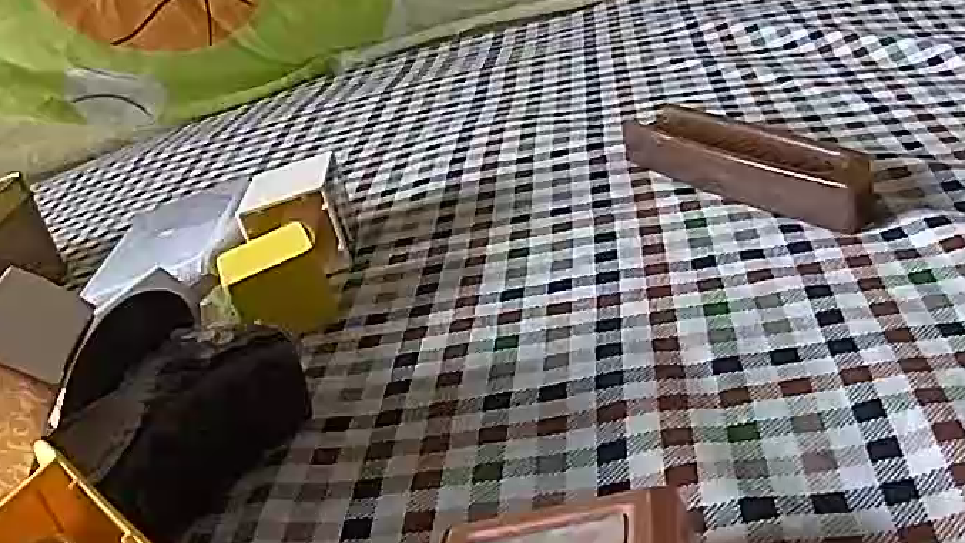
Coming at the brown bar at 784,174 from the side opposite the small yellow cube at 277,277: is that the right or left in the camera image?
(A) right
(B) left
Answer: A
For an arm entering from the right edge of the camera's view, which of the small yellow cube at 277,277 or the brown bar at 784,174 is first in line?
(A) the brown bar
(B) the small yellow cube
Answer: A
